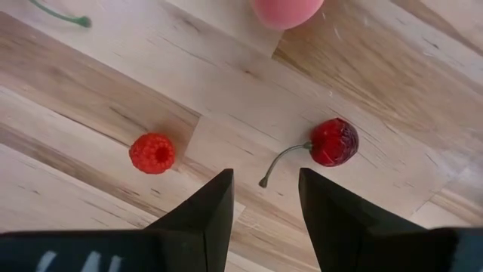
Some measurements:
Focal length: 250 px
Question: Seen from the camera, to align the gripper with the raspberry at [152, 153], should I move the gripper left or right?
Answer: left

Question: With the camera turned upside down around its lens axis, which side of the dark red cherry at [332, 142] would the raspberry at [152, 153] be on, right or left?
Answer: right

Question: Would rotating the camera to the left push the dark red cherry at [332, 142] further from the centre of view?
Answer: yes

